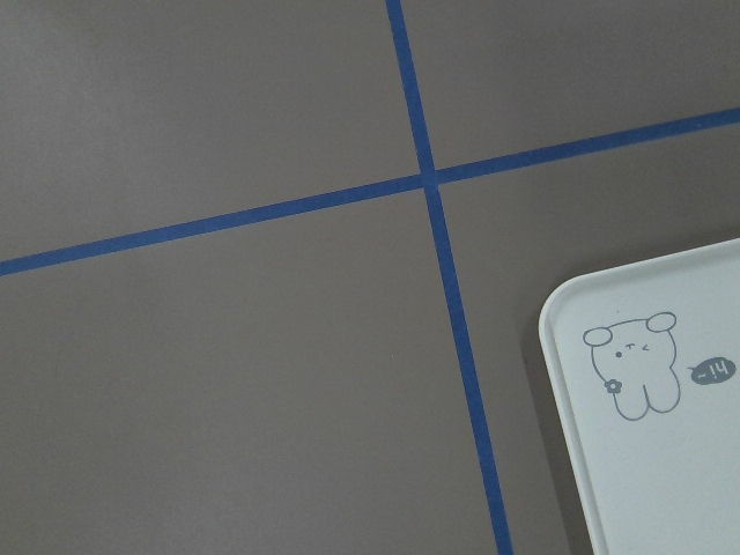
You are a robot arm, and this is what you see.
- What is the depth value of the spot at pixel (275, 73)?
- Close to 0.375 m.
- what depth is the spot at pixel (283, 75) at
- It's 0.374 m away.
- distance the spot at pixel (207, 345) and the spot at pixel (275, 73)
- About 0.194 m.
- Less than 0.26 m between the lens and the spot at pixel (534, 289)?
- nope
